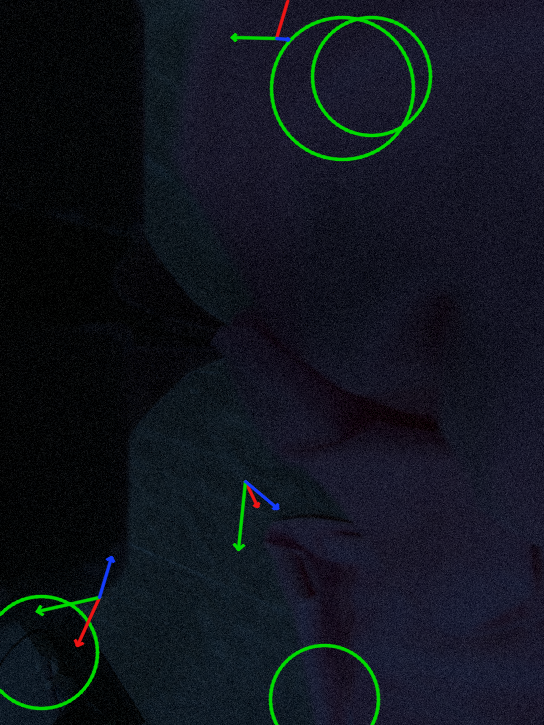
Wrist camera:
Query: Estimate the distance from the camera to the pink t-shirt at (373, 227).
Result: 0.113m
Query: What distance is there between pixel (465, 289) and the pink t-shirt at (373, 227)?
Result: 0.029m
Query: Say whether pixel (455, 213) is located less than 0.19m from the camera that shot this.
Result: Yes
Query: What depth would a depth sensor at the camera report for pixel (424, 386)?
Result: 0.120m
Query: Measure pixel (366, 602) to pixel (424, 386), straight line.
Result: 0.131m
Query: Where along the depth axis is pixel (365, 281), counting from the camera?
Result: 0.114m
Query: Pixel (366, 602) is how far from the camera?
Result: 0.201m
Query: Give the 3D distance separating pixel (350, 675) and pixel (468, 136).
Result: 0.246m
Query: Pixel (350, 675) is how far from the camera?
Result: 0.224m
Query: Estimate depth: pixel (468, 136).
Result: 0.106m
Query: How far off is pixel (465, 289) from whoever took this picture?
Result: 0.098m
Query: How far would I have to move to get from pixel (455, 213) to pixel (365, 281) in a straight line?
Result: 0.026m
